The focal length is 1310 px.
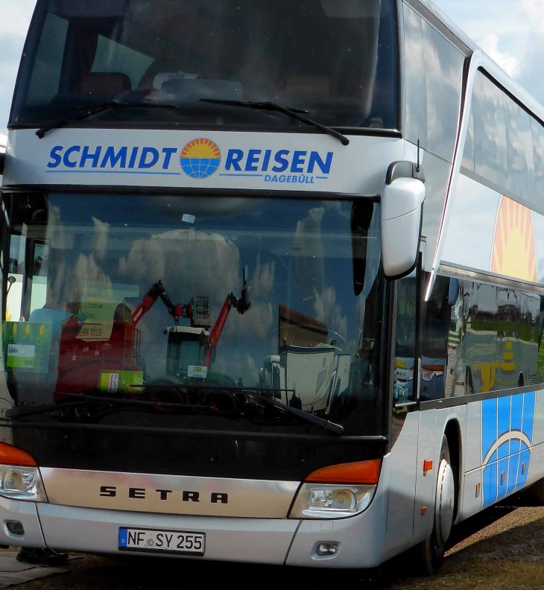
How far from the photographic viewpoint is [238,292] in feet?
26.7

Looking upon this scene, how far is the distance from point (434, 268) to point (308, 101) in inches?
70.7

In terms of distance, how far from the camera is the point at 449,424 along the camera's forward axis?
1025 centimetres

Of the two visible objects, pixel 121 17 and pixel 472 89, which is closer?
pixel 121 17

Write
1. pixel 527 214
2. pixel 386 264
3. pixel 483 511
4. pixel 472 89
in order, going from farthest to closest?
pixel 483 511 → pixel 527 214 → pixel 472 89 → pixel 386 264

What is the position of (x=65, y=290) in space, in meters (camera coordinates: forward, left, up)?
(8.36, 1.31, 0.03)

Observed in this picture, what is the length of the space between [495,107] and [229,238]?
446 cm

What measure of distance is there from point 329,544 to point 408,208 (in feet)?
6.97

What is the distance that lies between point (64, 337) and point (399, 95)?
2645mm

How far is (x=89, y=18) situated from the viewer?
8.94m

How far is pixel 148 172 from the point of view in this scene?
841cm

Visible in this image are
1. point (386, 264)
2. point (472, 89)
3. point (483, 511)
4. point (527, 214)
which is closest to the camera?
point (386, 264)

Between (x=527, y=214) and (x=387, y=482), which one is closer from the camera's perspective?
(x=387, y=482)

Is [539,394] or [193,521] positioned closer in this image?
[193,521]

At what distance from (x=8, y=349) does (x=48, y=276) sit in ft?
1.77

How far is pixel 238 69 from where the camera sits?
28.1ft

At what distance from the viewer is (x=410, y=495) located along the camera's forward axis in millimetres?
8906

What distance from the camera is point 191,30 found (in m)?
8.72

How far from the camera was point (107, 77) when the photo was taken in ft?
28.6

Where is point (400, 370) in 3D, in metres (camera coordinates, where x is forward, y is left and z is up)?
(8.55, -0.84, -0.49)

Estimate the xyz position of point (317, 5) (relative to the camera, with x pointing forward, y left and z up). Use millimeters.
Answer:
(8616, -297, 1910)

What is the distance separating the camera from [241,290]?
8.14m

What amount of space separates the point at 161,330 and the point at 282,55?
1.97m
